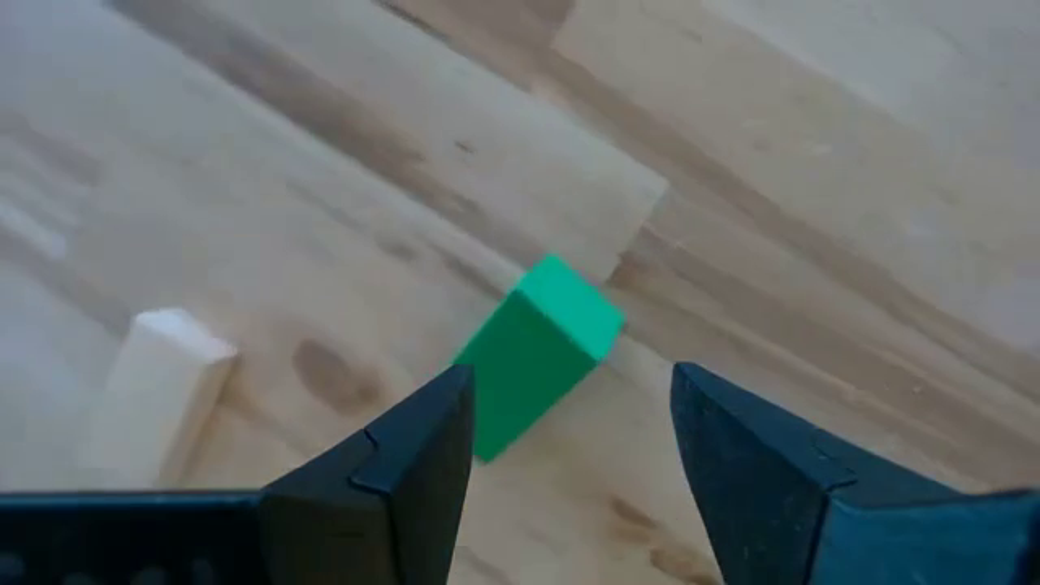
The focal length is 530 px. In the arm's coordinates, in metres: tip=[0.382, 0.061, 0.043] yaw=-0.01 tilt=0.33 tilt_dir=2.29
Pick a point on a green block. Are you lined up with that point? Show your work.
Green block: pixel (543, 340)
Going straight down, the gripper lands at: (596, 352)
Gap right in the image ≈ -0.015 m
Gap up in the image ≈ 0.002 m
Image right, in the arm's axes = (cos(yaw), sin(yaw)) = (cos(-0.01), sin(-0.01)) = (1.000, -0.010)
Image up, in the arm's axes = (-sin(yaw), cos(yaw)) = (0.010, 1.000)
Move = gap right × image right + gap up × image up = -0.015 × (1.000, -0.010) + 0.002 × (0.010, 1.000) = (-0.015, 0.002) m
Goal = tip + move = (0.382, 0.061) + (-0.015, 0.002) = (0.367, 0.063) m
Length of the move = √((-0.015)² + 0.002²) = 0.015 m
Lined up (within 0.02 m)? 0.015 < 0.02, so yes
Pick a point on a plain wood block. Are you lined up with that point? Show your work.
Plain wood block: pixel (171, 368)
Going straight down, the gripper lands at: (596, 352)
Gap right in the image ≈ -0.138 m
Gap up in the image ≈ -0.013 m
Image right, in the arm's axes = (cos(yaw), sin(yaw)) = (cos(-0.01), sin(-0.01)) = (1.000, -0.010)
Image up, in the arm's axes = (-sin(yaw), cos(yaw)) = (0.010, 1.000)
Move = gap right × image right + gap up × image up = -0.138 × (1.000, -0.010) + (-0.013) × (0.010, 1.000) = (-0.138, -0.012) m
Goal = tip + move = (0.382, 0.061) + (-0.138, -0.012) = (0.244, 0.049) m
Length of the move = √((-0.138)² + (-0.012)²) = 0.139 m
Lined up (within 0.02 m)? 0.139 ≥ 0.02, so no
